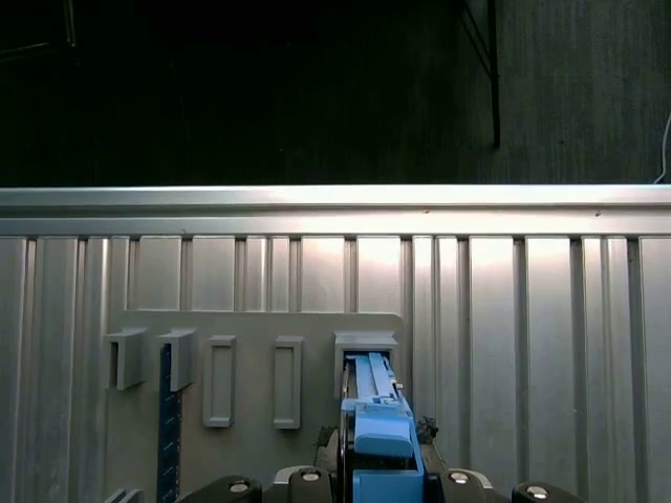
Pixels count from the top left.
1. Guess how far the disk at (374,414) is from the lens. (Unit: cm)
14cm
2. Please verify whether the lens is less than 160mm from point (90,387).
no
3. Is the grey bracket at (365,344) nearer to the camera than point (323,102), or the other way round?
the grey bracket at (365,344)
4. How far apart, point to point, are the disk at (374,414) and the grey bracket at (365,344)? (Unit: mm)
122mm
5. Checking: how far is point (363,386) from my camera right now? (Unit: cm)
19cm
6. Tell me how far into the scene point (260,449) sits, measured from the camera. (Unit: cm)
28cm
